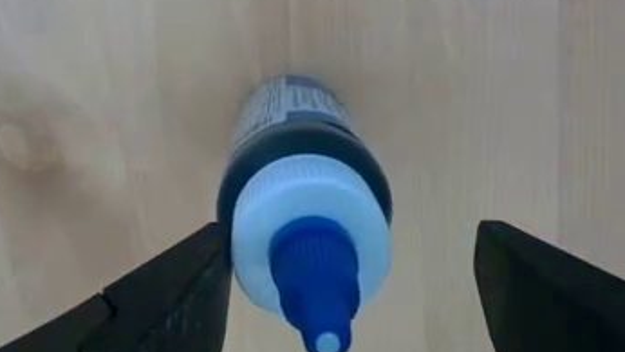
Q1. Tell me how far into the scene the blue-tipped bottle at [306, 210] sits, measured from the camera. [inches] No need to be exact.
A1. The depth is 4 inches.

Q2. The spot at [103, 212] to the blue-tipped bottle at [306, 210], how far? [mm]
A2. About 124 millimeters.

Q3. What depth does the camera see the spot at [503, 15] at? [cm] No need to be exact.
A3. Approximately 20 centimeters.

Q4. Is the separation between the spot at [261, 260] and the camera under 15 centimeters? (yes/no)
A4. yes

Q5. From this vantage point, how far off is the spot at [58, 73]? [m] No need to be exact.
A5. Estimated at 0.19 meters.

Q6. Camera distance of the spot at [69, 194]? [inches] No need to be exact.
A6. Roughly 8 inches.

